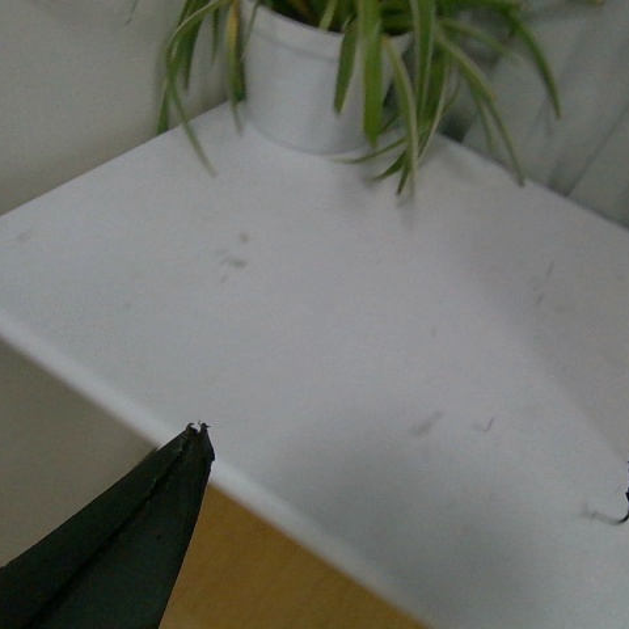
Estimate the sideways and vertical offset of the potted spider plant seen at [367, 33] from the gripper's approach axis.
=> 0.6 centimeters to the left, 6.2 centimeters up
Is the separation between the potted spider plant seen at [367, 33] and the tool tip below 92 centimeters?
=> yes
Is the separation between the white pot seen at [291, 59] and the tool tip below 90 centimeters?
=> yes
